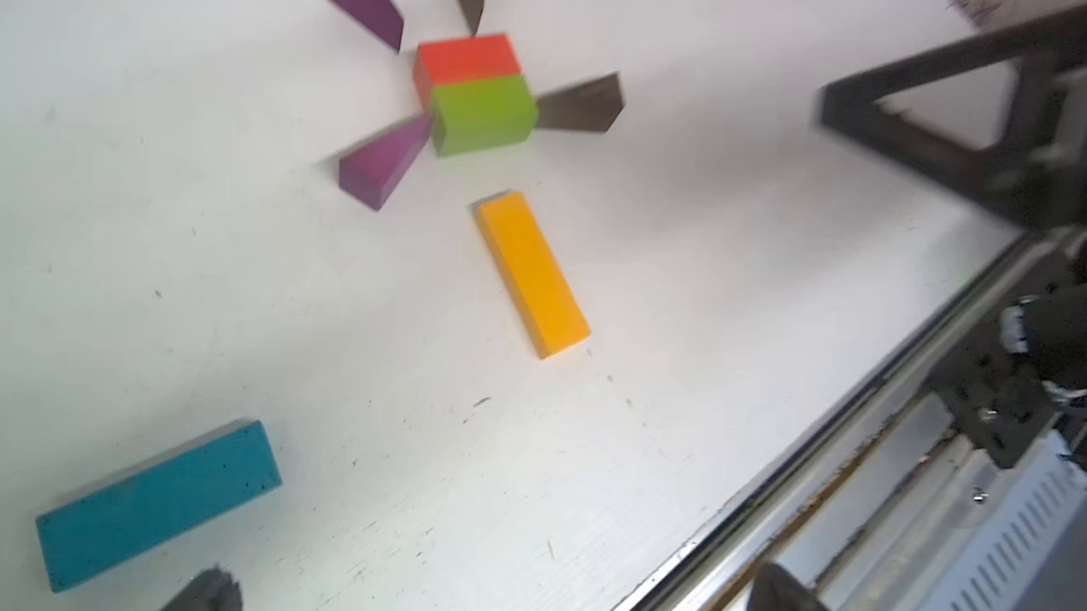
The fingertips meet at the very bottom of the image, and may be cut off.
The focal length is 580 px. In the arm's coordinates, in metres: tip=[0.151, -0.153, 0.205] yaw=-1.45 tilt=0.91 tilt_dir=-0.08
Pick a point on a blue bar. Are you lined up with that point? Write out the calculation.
Blue bar: at (157, 506)
Going straight down, the gripper lands at: (393, 562)
Error right in the picture ≈ -0.102 m
Error up in the picture ≈ 0.021 m
Picture right, in the arm's axes = (cos(yaw), sin(yaw)) = (cos(-1.45), sin(-1.45)) = (0.121, -0.993)
Picture up, in the arm's axes = (-sin(yaw), cos(yaw)) = (0.993, 0.121)
Move = error right × picture right + error up × picture up = -0.102 × (0.121, -0.993) + 0.021 × (0.993, 0.121) = (0.009, 0.104) m
Goal = tip + move = (0.151, -0.153) + (0.009, 0.104) = (0.160, -0.049) m
Length of the move = √(0.009² + 0.104²) = 0.104 m
Lined up (within 0.02 m)? 0.104 ≥ 0.02, so no
